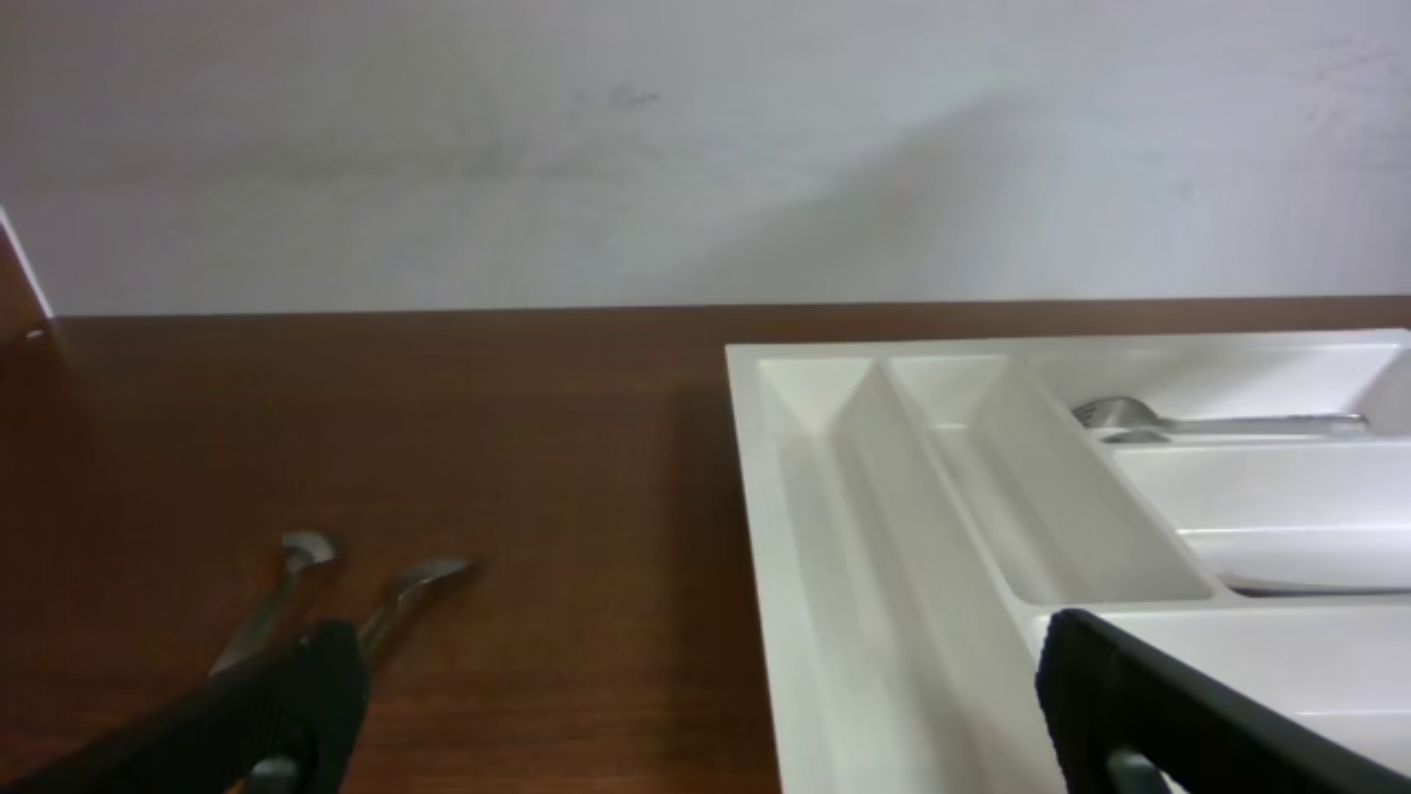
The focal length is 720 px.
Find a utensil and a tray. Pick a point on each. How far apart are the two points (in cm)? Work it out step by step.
Utensil: at (311, 550), depth ≈ 35.3 cm
Tray: at (953, 514), depth ≈ 31.0 cm
Offset across the image ≈ 30.4 cm
Depth offset = 35.3 - 31.0 = 4.3 cm
Distance = sqrt(offset across the image^2 + depth offset^2) = sqrt(30.4^2 + 4.3^2) = 30.7 cm
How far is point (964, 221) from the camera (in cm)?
59.2
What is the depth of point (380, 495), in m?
0.398
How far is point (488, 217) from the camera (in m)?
0.580
